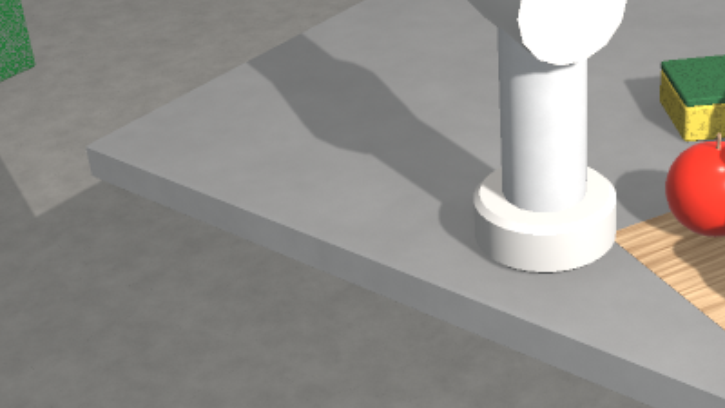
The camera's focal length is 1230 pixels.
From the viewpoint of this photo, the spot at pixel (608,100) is 949 mm away.
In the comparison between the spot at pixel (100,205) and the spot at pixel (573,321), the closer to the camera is the spot at pixel (573,321).
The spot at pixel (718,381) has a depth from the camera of 660 mm.
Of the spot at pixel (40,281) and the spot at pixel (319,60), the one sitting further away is the spot at pixel (40,281).
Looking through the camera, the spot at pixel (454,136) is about 919 mm away.
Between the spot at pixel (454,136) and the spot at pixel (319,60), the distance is 186 mm.
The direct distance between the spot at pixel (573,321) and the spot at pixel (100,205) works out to 2057 mm.
